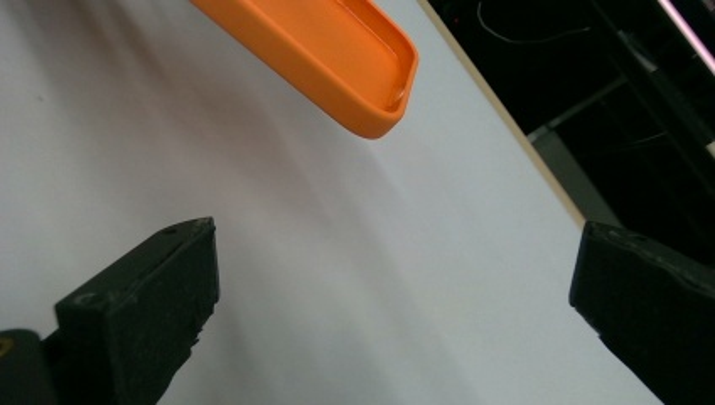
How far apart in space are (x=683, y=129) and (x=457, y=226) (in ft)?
3.152

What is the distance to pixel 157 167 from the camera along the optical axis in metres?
0.146

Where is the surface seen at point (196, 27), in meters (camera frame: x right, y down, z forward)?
(-0.084, -0.091, 0.191)

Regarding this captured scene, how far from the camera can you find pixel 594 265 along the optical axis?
0.082 metres

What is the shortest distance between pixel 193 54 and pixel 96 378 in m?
0.168

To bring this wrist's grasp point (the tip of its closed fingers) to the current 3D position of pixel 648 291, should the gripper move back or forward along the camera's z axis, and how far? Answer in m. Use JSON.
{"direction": "back", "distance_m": 0.042}

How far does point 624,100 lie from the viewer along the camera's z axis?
1.230m

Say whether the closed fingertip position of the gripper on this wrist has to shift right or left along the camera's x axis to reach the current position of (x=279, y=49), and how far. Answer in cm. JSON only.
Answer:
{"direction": "left", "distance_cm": 3.0}

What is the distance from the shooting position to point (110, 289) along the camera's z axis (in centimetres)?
5.6

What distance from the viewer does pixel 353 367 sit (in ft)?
0.512

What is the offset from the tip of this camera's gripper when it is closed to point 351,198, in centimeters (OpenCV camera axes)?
(-1.2, -0.9, 8.9)

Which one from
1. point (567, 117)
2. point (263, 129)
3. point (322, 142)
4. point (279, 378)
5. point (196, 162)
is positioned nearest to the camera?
point (279, 378)

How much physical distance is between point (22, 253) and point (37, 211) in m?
0.014

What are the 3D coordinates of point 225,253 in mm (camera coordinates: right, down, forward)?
(-53, 21, 146)

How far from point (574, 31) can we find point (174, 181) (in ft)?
4.160

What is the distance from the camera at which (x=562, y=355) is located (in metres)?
0.251

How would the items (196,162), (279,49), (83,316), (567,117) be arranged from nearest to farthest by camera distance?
1. (83,316)
2. (279,49)
3. (196,162)
4. (567,117)

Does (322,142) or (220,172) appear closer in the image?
(220,172)

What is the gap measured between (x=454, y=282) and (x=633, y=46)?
3.280 ft

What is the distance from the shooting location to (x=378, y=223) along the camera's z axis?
20.5 centimetres

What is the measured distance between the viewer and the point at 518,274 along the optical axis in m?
0.266

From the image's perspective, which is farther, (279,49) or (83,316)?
(279,49)

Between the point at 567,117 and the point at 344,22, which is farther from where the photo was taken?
the point at 567,117

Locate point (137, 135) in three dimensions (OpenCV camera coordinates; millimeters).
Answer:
(-89, -27, 146)

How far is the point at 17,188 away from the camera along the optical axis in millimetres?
116

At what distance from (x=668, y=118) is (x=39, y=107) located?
1.153 metres

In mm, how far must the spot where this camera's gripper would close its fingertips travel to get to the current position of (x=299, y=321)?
66
